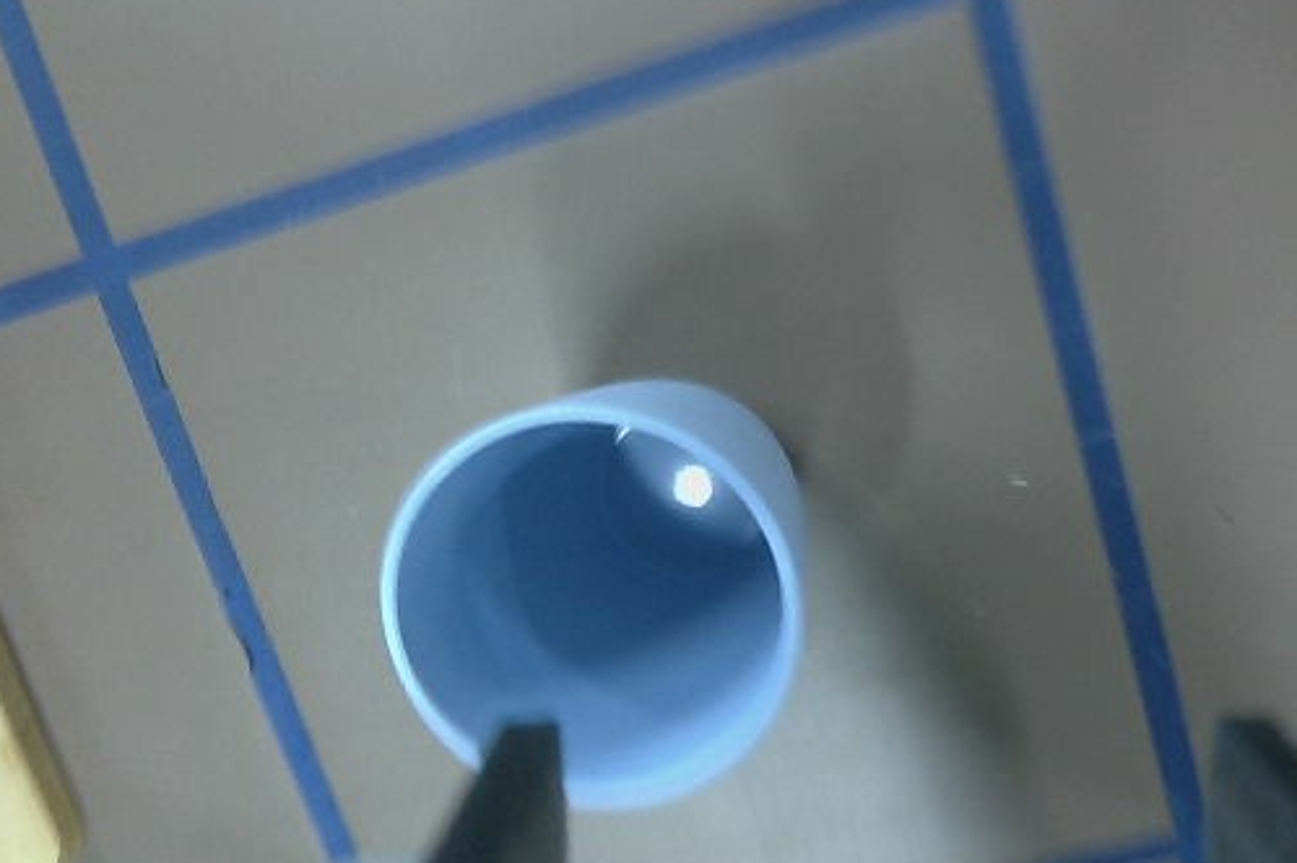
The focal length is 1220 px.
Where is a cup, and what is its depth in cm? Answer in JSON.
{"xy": [596, 554], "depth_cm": 31.0}
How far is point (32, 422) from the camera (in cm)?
33.3
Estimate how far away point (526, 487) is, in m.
0.28
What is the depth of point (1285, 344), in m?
0.30
